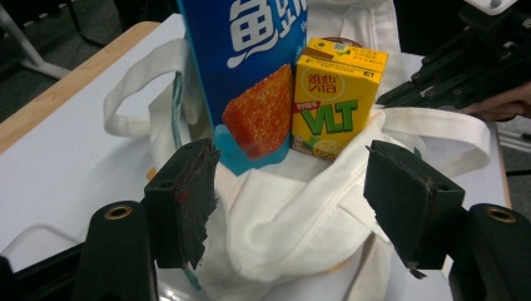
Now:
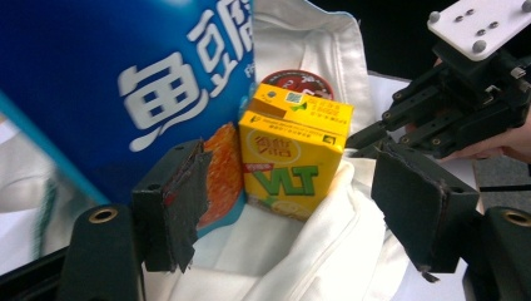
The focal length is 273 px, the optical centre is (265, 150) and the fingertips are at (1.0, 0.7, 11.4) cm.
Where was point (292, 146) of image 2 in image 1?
[338, 81]
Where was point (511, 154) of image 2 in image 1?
[530, 112]
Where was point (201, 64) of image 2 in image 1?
[276, 9]
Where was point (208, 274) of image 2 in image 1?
[269, 174]
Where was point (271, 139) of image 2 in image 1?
[321, 76]
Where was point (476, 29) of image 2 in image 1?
out of view
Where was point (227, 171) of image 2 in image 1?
[282, 107]
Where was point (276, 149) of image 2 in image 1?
[324, 86]
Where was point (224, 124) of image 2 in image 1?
[285, 64]
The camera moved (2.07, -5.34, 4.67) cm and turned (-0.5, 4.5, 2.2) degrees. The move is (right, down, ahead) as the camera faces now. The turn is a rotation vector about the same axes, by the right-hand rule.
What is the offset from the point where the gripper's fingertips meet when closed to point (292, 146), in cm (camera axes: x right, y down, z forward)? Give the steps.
Same point in image 1: (338, 81)
Lens distortion: small
Corrected for the turn = (338, 81) rotated by (0.5, -4.5, -2.2) degrees = (313, 77)
Shift in y = 77 - 146 = -69 px
Pixels from centre = 77 - 150 = -73 px
Depth = (focal length · move down - pixels from centre · move ahead) / shift = (273 · (-5.34) - (-73) · 4.67) / (-69) = (-1457.82 - (-340.91)) / (-69) = -1116.91 / (-69) = 16.2 cm
Right of the camera = (x - centre x) · depth / focal length = (292 - 265) · 16.2 / 273 = 1.6 cm
Down from the camera = (y - centre y) · depth / focal length = (146 - 150) · 16.2 / 273 = -0.2 cm
Offset = (right, down, depth) - fingertips = (1.6, -0.2, 16.2) - (1.0, 0.7, 11.4) = (0.6, -0.9, 4.8) cm
Would closing now pinch that exact spot? no
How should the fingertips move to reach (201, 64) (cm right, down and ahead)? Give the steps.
Same point in image 1: (276, 9)
Lens distortion: small
Corrected for the turn = (276, 9) rotated by (0.5, -4.5, -2.2) degrees = (249, 6)
Shift in y = 6 - 64 = -58 px
Pixels from centre = 6 - 150 = -144 px
Depth = (focal length · move down - pixels from centre · move ahead) / shift = (273 · (-5.34) - (-144) · 4.67) / (-58) = (-1457.82 - (-672.48)) / (-58) = -785.34 / (-58) = 13.5 cm
Right of the camera = (x - centre x) · depth / focal length = (201 - 265) · 13.5 / 273 = -3.2 cm
Down from the camera = (y - centre y) · depth / focal length = (64 - 150) · 13.5 / 273 = -4.3 cm
Offset = (right, down, depth) - fingertips = (-3.2, -4.3, 13.5) - (1.0, 0.7, 11.4) = (-4.2, -5.0, 2.1) cm
Would closing now pinch that exact spot? no
